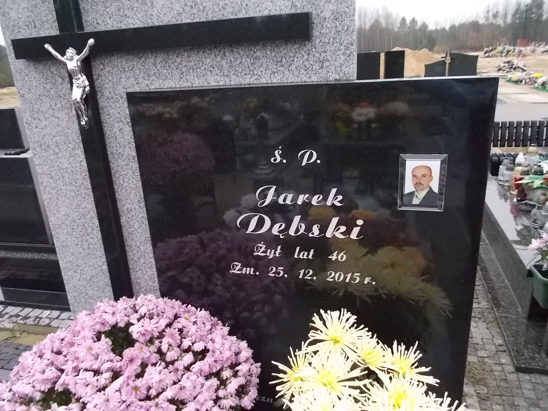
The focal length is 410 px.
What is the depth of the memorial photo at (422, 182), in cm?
125.5
